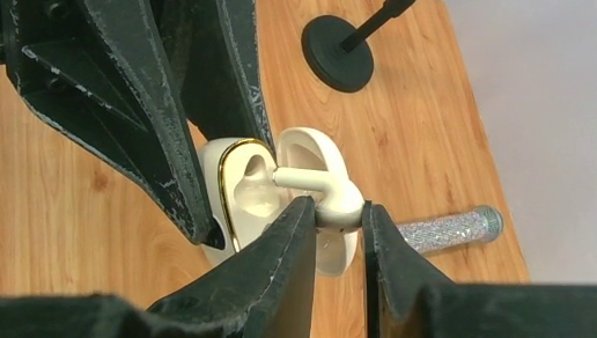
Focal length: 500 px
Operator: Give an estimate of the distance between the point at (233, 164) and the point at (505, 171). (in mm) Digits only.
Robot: 704
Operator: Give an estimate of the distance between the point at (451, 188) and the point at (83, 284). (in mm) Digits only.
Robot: 484
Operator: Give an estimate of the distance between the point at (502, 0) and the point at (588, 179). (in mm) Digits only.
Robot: 322
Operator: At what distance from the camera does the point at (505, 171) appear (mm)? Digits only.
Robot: 762
